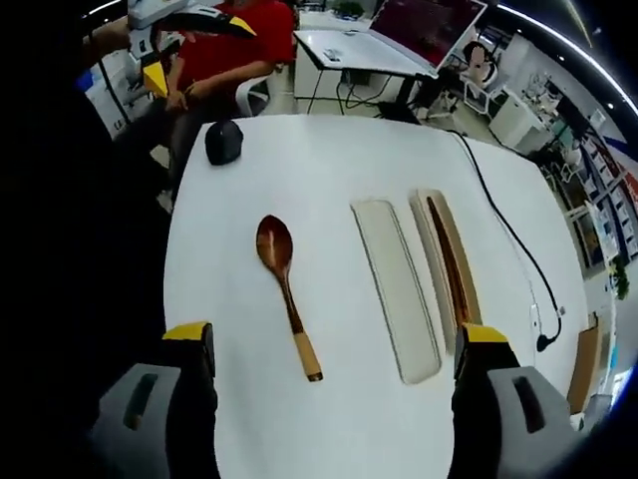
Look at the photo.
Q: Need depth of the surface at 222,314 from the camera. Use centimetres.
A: ~19.1 cm.
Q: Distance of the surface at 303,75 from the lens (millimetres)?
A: ~1479 mm.
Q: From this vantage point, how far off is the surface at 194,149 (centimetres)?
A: ~28.5 cm.
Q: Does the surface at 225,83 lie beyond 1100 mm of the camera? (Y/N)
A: N.
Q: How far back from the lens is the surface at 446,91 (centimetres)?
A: ~155.0 cm.
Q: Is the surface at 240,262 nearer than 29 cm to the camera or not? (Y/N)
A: Y.
